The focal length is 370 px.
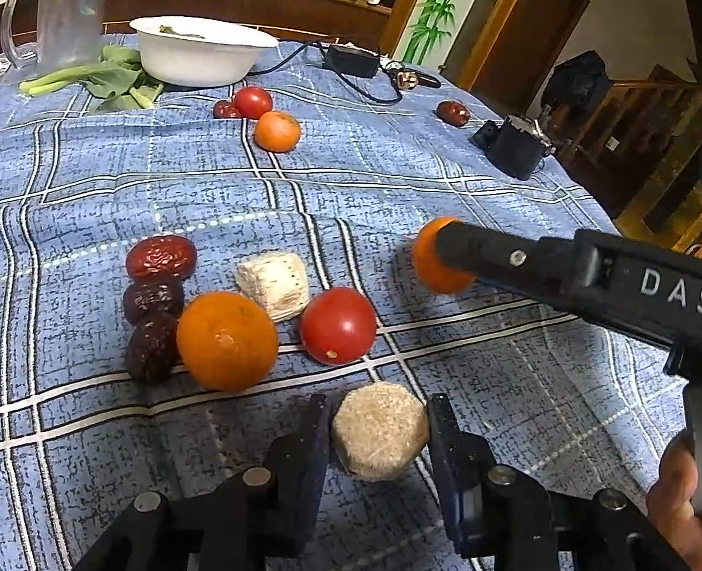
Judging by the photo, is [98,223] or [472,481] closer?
[472,481]

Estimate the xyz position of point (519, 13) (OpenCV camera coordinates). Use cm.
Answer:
(188.3, -325.8, 316.4)

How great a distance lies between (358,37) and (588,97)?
2.372 metres

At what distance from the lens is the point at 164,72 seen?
261 millimetres

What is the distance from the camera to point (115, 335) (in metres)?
0.127

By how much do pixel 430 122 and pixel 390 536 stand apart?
401 mm

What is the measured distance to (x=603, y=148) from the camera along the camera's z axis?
254.3cm

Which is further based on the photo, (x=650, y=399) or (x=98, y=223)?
(x=650, y=399)

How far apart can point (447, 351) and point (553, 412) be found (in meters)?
0.067

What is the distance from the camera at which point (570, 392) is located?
6.90 inches

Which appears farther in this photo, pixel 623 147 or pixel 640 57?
pixel 640 57

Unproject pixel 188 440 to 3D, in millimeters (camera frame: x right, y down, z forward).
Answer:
(-57, 52, 111)

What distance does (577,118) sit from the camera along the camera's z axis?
2.463m

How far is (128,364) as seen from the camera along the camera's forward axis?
11.3 centimetres

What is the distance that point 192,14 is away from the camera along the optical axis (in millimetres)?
633

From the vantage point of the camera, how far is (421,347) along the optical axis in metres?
0.169

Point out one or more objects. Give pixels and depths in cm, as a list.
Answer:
- blue checked desk (502, 185): 31.8 cm
- tan puck-shaped cake (379, 437): 10.3 cm
- tomato (337, 325): 13.6 cm
- white cube (274, 284): 14.0 cm
- dark dates (155, 324): 12.2 cm

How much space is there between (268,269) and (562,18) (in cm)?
521.9
